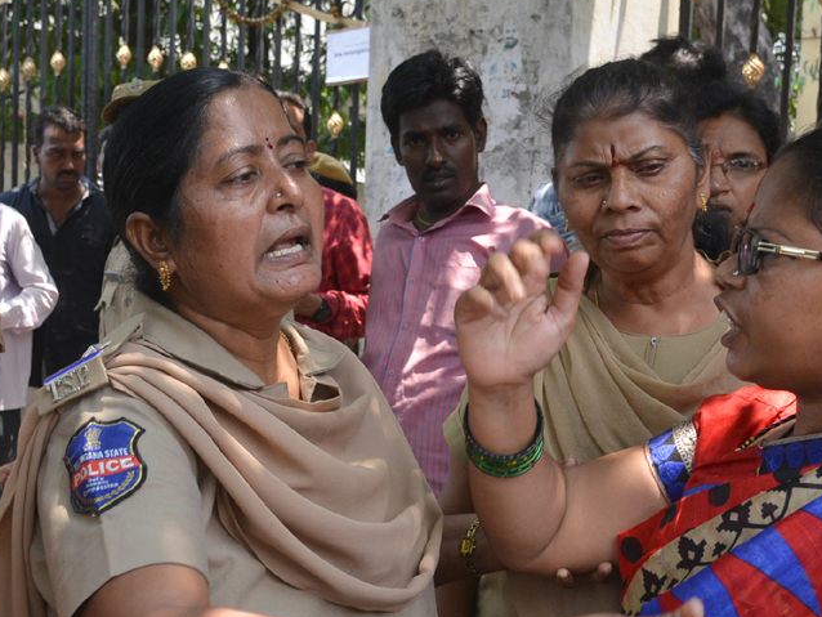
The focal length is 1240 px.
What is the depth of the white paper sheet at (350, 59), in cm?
581.6
